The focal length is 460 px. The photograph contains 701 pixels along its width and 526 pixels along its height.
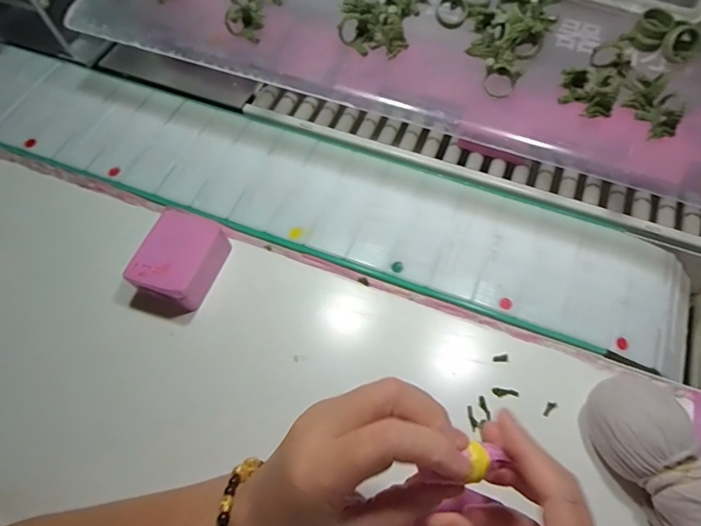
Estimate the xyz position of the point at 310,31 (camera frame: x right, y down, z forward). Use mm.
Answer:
(-38, -227, 453)

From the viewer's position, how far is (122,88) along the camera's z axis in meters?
0.505

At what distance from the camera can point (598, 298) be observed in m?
0.360

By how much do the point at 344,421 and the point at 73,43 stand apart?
0.546 meters

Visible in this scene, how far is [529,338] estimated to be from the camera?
365mm

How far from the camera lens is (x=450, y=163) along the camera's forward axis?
1.473 feet

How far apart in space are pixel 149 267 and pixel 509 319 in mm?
290

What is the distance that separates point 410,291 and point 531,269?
0.106m

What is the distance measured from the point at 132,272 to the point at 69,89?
261 millimetres

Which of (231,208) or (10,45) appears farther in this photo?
(10,45)

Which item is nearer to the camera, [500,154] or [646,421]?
[646,421]

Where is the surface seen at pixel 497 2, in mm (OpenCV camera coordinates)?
(127, -223, 379)

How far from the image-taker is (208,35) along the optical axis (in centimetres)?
39.6

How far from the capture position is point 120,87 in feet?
1.660

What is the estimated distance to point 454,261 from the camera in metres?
0.383

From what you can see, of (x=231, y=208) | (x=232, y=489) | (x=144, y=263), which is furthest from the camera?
(x=231, y=208)

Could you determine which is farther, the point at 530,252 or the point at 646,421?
the point at 530,252

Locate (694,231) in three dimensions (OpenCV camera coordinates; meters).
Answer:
(0.320, -0.029, 0.393)

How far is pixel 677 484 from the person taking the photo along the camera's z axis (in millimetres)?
262

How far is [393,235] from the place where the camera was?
40.1cm

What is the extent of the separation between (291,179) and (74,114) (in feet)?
0.776

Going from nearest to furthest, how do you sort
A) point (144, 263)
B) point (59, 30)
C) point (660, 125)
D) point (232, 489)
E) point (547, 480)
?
point (547, 480)
point (232, 489)
point (660, 125)
point (144, 263)
point (59, 30)

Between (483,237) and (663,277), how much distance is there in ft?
0.521
